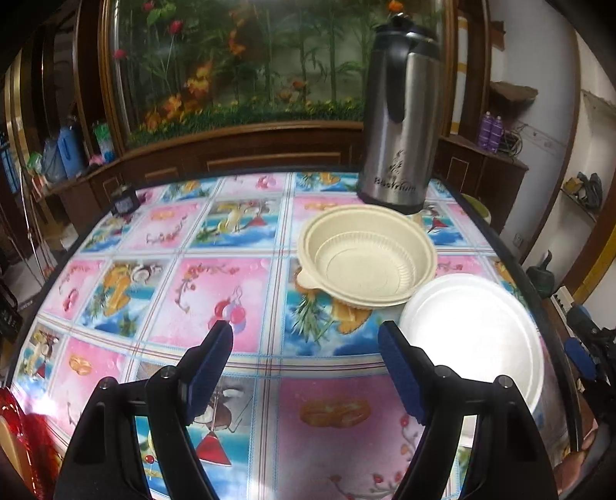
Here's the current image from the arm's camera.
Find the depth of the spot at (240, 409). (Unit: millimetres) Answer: Maybe 157 millimetres.
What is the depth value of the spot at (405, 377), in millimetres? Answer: About 79 millimetres from the camera.
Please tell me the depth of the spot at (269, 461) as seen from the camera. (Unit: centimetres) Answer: It's roughly 12.6 centimetres from the lens.
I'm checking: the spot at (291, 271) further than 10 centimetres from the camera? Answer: yes
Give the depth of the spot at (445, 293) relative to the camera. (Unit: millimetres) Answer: Close to 178 millimetres.
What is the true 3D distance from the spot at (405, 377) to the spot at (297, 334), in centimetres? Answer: approx 14.0 centimetres
